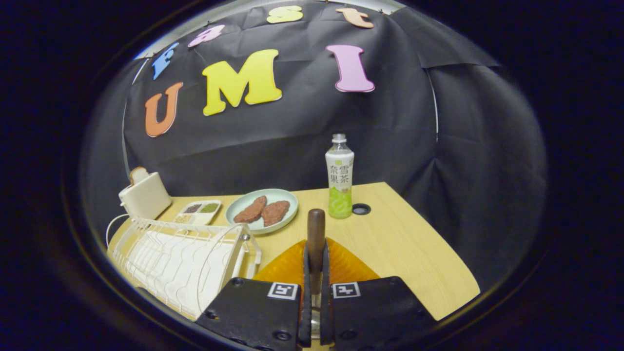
Input: How far off is the tea bottle located at <340, 178> from pixel <437, 152>? Give it in m. Number only.
Output: 0.641
Input: How far off is pixel <279, 243> from the small condiment tray located at <197, 212>? Give it in m. Number only.
Output: 0.320
Input: How far off is the pale green plate located at <243, 204> from pixel <289, 265>? Give it in m. Number only.
Output: 0.394
Input: How far off is pixel <399, 114> from the spoon located at <316, 232>? Give it in m. Number only.
Output: 0.661
